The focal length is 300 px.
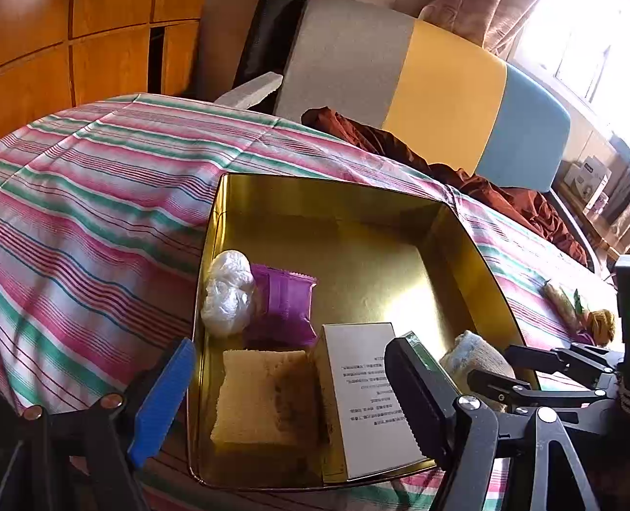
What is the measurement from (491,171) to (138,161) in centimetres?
110.0

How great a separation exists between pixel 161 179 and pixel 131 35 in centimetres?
79.5

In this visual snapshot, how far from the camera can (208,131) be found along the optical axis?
1.489 feet

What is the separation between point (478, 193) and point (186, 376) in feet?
1.976

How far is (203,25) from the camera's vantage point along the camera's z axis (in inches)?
38.62

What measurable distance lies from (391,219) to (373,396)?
251 mm

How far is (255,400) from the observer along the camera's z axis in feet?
0.514

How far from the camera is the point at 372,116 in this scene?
933 mm

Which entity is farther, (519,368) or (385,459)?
(519,368)

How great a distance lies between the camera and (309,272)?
0.948ft

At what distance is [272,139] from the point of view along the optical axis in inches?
18.57

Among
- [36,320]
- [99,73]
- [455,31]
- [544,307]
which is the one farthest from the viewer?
[455,31]

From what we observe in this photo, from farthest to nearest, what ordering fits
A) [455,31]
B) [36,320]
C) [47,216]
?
[455,31] > [47,216] > [36,320]

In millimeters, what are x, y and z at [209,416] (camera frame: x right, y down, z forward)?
(-71, 112, 176)

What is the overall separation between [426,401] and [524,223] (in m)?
0.646

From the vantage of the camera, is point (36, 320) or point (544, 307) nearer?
point (36, 320)

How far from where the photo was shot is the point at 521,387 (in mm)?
148

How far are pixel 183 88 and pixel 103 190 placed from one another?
3.441 ft

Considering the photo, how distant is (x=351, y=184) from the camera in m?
0.324

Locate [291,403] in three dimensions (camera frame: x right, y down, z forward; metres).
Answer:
(-0.013, 0.088, 0.162)

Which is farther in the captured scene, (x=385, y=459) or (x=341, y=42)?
(x=341, y=42)

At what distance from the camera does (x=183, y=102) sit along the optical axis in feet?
1.734

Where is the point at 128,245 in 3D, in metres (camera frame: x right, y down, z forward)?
(-0.184, -0.010, 0.254)
